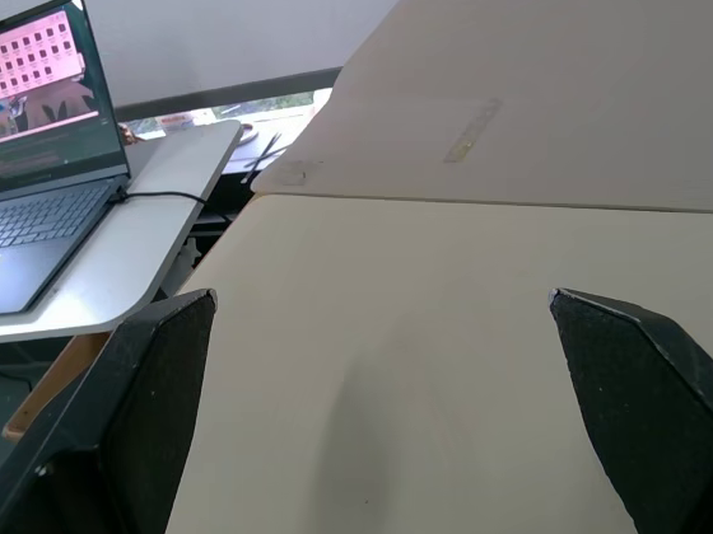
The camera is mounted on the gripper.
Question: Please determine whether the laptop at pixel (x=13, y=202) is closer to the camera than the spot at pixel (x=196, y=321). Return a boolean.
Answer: false

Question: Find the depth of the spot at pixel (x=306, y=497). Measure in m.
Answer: 0.134 m

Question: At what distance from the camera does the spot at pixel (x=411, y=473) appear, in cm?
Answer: 13.1 cm

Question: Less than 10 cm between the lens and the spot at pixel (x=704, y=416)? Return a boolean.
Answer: true

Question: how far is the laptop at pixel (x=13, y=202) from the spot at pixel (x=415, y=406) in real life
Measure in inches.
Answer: 28.0 in

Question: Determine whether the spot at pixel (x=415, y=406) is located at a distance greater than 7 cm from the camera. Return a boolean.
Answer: true

